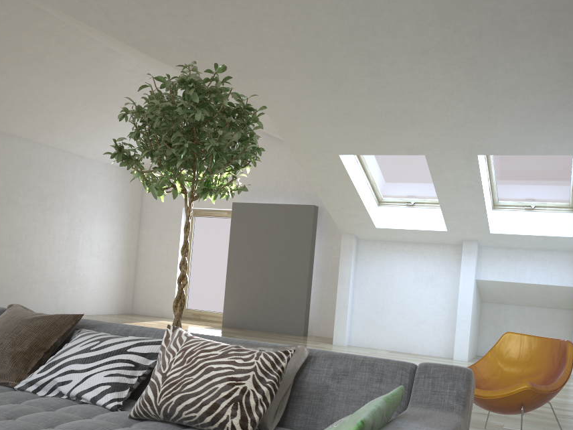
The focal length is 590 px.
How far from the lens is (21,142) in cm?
964

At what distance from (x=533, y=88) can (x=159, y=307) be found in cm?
836

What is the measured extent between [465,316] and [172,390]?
685 cm

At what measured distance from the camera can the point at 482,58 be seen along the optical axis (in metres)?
5.26

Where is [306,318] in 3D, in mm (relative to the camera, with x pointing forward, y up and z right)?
(10036, -1764, 335)

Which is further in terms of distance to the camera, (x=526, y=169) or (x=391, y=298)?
(x=391, y=298)

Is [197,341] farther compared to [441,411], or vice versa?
[197,341]

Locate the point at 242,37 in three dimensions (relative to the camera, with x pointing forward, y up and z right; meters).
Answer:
(5.86, 1.66, -0.40)

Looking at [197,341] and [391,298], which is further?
[391,298]

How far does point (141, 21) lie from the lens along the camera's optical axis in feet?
19.8

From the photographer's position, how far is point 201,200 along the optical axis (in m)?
11.6

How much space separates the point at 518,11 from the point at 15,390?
4.37m

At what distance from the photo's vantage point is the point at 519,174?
23.9ft

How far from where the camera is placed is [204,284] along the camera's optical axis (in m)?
11.5

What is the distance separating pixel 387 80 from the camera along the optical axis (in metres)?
5.84

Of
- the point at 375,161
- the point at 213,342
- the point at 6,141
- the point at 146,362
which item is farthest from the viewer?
the point at 6,141

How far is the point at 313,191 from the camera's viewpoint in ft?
34.7

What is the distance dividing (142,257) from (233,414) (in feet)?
34.2

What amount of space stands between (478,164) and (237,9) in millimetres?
3073

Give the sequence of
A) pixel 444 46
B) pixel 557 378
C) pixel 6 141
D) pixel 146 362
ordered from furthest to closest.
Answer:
pixel 6 141
pixel 444 46
pixel 557 378
pixel 146 362

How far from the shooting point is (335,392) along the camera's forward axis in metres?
2.17

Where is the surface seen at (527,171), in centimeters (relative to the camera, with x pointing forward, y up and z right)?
(719, 53, 295)

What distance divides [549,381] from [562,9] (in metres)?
2.86
